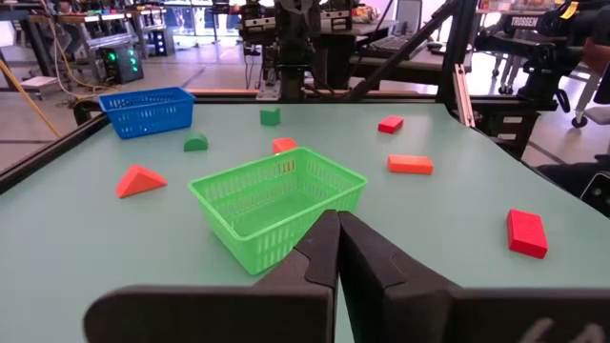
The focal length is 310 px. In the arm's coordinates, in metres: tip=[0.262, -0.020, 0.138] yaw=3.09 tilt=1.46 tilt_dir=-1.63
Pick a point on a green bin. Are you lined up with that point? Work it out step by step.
Green bin: pixel (276, 199)
Where the gripper would land if lowered straight down: below the picture
Offset right in the picture ≈ -0.046 m
Offset up in the picture ≈ 0.237 m
Picture right, in the arm's axes = (cos(yaw), sin(yaw)) = (cos(3.09), sin(3.09)) = (-0.999, 0.052)
Picture up, in the arm's axes = (-sin(yaw), cos(yaw)) = (-0.052, -0.999)
Move = offset right * picture right + offset up * picture up = -0.046 * (-0.999, 0.052) + 0.237 * (-0.052, -0.999) = (0.034, -0.239) m
New position = tip + move = (0.262, -0.020) + (0.034, -0.239) = (0.296, -0.259) m
Length of the move = sqrt(0.034^2 + (-0.239)^2) = 0.241 m
Lined up (within 0.02 m)? 0.241 >= 0.02, so no
